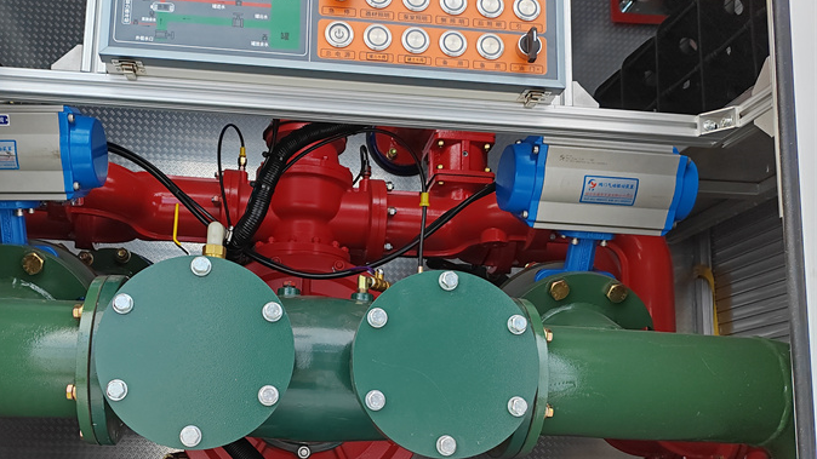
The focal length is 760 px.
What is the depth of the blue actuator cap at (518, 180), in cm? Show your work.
Edges: (540, 136), (523, 220)
True size ≈ 15.4 cm
Size in the image = sqrt((540 - 523)^2 + (220 - 136)^2) = 86 px
Distance from the camera = focal length * true size / size in the image = 760 * 15.4 / 86 = 136.1 cm
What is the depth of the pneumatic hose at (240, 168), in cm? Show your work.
Edges: (231, 122), (231, 227)
True size ≈ 19.6 cm
Size in the image = 227 - 122 = 105 px
Distance from the camera = focal length * true size / size in the image = 760 * 19.6 / 105 = 141.9 cm
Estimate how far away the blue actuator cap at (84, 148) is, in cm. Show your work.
Edges: (71, 108), (80, 197)
True size ≈ 15.1 cm
Size in the image = sqrt((80 - 71)^2 + (197 - 108)^2) = 89 px
Distance from the camera = focal length * true size / size in the image = 760 * 15.1 / 89 = 128.9 cm
